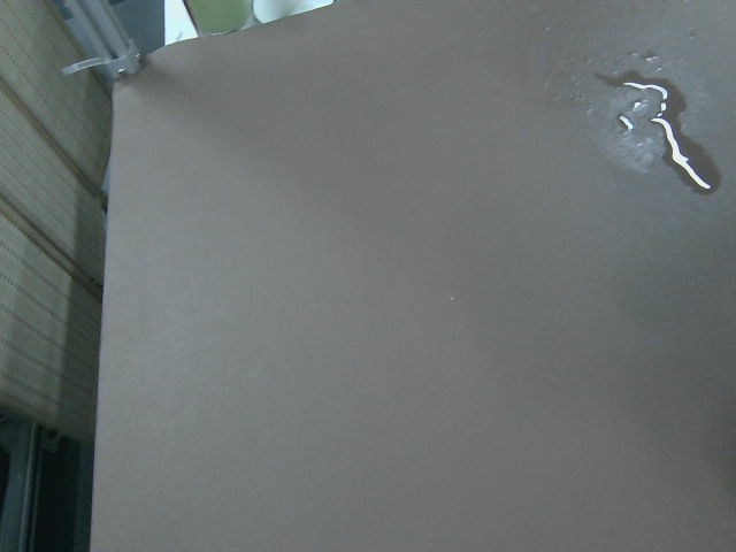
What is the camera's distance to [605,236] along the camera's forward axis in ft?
1.368

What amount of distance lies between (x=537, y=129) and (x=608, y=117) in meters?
0.063

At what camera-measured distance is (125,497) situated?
1.210 feet

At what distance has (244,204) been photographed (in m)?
0.489

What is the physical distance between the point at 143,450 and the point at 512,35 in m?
0.515

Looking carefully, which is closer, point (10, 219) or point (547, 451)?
point (547, 451)

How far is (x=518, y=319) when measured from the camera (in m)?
0.393

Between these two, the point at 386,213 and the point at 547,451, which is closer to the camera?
the point at 547,451

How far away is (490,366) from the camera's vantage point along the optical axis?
0.378 m

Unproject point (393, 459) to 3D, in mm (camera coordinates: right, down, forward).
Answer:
(17, 120, 355)

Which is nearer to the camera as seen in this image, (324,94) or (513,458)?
(513,458)

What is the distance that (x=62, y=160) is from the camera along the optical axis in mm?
1455

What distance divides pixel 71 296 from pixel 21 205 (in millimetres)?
233

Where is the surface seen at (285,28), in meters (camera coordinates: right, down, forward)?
(-0.095, -0.289, 0.616)

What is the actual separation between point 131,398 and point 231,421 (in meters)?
0.085

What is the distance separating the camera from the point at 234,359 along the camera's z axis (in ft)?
1.347

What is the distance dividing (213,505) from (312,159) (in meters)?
0.307

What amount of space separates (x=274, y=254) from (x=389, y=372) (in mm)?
147

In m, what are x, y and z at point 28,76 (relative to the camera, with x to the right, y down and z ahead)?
(-0.883, -0.526, 1.380)

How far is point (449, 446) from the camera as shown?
35.4 cm

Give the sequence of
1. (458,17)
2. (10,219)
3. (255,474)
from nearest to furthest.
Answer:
(255,474) → (458,17) → (10,219)

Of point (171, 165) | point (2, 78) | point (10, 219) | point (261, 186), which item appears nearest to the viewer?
point (261, 186)

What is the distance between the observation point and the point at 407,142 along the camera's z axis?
0.498 meters
